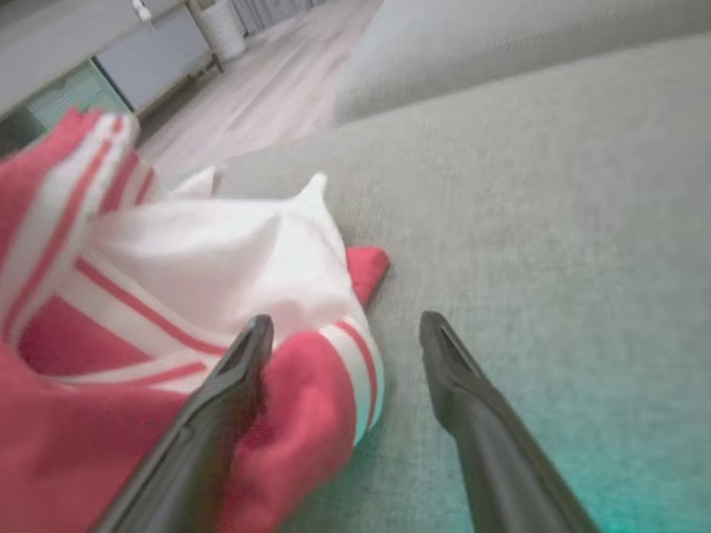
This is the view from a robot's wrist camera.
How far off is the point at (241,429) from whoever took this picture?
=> Approximately 80 mm.
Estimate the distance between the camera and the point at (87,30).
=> Approximately 2259 mm.
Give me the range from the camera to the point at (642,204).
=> Approximately 127 mm.
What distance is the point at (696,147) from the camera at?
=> Approximately 138 mm.
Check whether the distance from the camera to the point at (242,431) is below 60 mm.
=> No.
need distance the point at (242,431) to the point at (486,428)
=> Approximately 53 mm.
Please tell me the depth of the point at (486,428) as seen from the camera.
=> Approximately 66 mm.
